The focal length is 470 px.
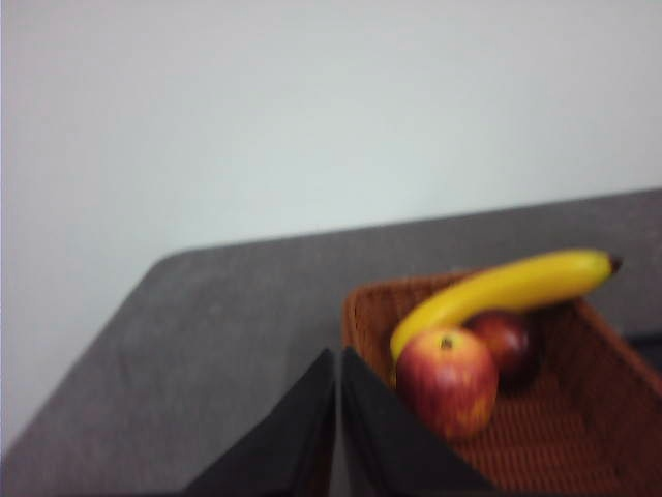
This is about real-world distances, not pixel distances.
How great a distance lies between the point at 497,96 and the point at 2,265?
2.704 feet

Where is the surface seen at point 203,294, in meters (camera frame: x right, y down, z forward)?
(-0.181, 0.061, 0.628)

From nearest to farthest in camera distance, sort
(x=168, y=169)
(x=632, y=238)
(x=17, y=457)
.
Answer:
(x=17, y=457), (x=632, y=238), (x=168, y=169)

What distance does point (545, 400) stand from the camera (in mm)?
368

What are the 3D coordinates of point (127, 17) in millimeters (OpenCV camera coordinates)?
(-285, -314, 638)

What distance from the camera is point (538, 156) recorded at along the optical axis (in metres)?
0.772

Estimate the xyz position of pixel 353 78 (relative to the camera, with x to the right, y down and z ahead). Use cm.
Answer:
(2.1, -25.3, 69.6)

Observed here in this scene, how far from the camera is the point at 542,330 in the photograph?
42.0 cm

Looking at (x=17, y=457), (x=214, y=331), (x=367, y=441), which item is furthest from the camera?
(x=214, y=331)

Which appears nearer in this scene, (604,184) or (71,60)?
(71,60)

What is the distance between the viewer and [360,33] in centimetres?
67.3

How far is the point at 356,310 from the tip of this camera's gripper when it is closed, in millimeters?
314

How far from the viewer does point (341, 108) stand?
71.0 cm

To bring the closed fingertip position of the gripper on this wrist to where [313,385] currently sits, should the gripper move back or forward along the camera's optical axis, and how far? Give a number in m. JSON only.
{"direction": "back", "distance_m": 0.024}

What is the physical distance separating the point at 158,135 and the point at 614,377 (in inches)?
25.47

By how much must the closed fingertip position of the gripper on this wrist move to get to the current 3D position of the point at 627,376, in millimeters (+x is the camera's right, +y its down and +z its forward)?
(190, 55, 189)

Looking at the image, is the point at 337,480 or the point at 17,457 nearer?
the point at 337,480

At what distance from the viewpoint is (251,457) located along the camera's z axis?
0.075 meters

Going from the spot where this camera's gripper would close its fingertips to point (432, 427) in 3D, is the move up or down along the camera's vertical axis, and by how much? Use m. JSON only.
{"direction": "down", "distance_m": 0.092}

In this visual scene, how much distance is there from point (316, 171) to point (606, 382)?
0.520 metres

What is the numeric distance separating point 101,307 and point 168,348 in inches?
14.10

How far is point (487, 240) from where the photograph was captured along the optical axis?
0.686m

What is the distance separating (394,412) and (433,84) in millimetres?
695

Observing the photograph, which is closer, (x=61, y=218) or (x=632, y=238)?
(x=632, y=238)

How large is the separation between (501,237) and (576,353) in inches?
13.32

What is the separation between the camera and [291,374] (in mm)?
450

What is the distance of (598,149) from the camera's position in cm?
77.8
